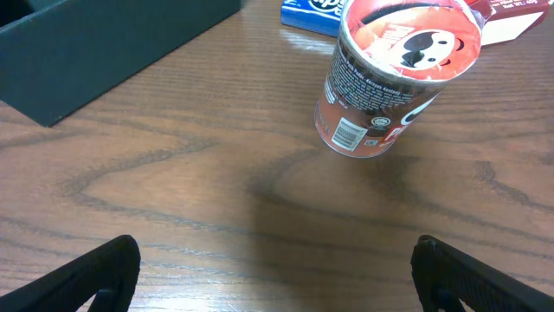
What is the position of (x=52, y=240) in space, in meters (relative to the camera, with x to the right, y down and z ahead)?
(-0.154, 0.059, 0.193)

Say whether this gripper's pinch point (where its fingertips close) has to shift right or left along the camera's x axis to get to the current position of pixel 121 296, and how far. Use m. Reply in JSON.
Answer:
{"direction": "left", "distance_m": 0.046}

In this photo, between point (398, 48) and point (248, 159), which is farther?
point (248, 159)

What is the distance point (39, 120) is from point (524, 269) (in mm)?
364

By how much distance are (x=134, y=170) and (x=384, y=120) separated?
18.0 centimetres

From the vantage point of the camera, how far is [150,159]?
216 millimetres

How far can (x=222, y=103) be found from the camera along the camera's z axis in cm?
23.5

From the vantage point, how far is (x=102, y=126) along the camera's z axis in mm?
226

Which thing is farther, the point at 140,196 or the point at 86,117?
the point at 86,117

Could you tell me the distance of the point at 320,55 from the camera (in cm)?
25.6

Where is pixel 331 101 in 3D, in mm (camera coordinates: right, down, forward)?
(37, -34, 182)

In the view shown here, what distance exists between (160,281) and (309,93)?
180mm

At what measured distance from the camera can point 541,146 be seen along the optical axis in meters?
0.223

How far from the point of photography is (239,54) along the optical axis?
255mm

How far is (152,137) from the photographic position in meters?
0.223

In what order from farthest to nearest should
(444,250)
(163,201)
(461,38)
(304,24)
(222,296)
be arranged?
(304,24)
(163,201)
(222,296)
(461,38)
(444,250)

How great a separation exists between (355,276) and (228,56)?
0.675 feet

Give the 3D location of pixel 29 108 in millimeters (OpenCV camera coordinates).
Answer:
(-176, -33, 200)

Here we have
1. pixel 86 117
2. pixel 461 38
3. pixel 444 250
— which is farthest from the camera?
pixel 86 117

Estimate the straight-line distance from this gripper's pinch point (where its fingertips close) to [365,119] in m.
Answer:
0.107

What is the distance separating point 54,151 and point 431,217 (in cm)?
29.0

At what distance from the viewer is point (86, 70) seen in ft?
0.685

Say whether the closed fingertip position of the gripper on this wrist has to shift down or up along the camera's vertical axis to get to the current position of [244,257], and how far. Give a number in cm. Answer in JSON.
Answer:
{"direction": "down", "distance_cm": 3.5}

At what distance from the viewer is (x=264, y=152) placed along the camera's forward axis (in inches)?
8.63

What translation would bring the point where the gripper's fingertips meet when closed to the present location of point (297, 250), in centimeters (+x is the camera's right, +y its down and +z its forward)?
(1.6, 3.1, 9.7)

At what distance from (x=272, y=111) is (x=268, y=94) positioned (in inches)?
0.68

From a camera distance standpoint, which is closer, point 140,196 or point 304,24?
point 140,196
